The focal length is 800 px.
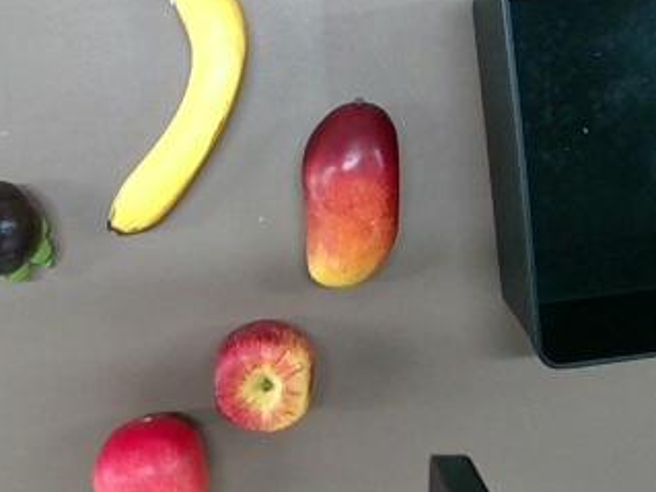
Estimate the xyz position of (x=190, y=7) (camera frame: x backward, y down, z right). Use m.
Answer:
(-0.500, -0.154, -0.089)

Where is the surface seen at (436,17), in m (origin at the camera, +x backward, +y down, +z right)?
(-0.542, -0.156, 0.074)

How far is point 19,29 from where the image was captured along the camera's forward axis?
1.704 feet

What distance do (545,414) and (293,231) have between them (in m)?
0.226

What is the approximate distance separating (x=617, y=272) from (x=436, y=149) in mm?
154

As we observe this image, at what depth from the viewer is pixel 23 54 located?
52.3 centimetres

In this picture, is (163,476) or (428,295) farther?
(428,295)

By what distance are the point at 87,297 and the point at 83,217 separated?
5.8 cm

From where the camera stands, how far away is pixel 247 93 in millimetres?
541

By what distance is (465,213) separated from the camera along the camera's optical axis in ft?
1.869

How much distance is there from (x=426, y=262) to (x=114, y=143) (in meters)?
0.234

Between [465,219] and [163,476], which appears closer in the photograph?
[163,476]

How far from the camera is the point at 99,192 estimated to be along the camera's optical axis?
1.789 ft

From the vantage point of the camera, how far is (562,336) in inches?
20.34

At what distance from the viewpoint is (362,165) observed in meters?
0.500

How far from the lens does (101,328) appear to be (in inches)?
22.18

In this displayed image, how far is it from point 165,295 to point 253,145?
0.406 feet

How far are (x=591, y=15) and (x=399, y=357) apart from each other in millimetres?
270

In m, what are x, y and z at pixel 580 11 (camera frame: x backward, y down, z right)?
(-0.545, -0.159, 0.170)

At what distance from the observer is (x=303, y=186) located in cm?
52.0

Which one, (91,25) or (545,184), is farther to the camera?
(545,184)
